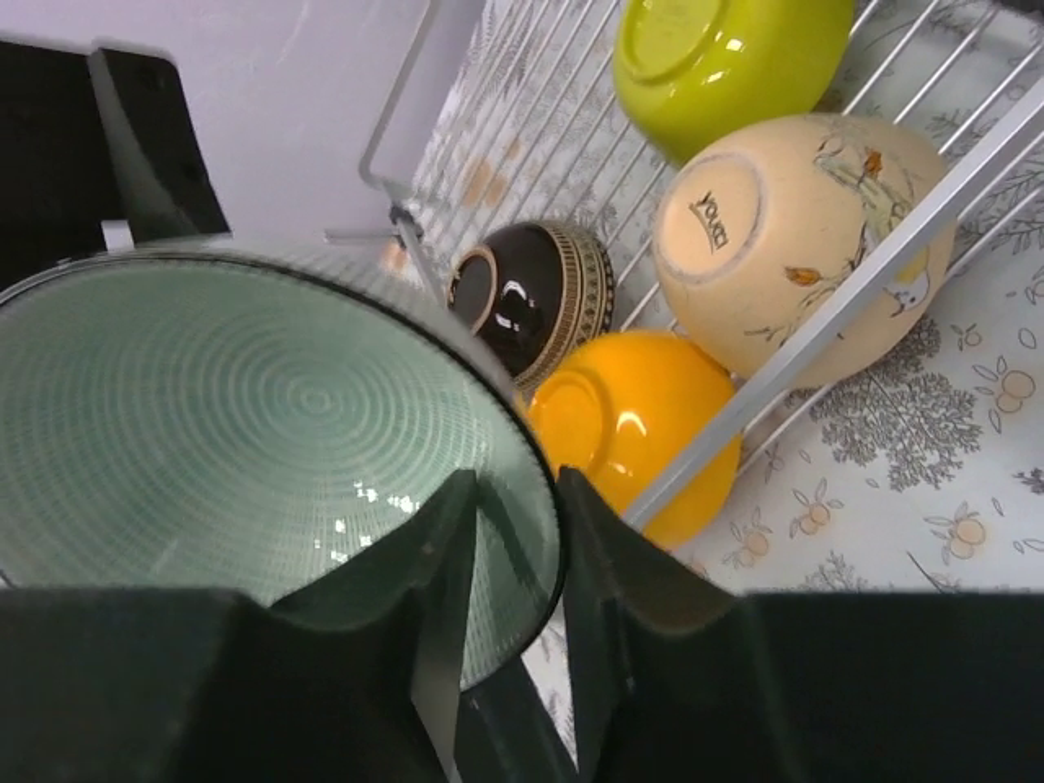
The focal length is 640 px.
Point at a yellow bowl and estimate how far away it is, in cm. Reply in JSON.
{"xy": [705, 69], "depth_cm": 26.9}
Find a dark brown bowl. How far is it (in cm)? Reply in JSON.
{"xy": [534, 289], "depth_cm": 34.4}
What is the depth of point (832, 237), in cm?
21.2
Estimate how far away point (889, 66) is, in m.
0.295
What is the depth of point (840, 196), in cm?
21.2
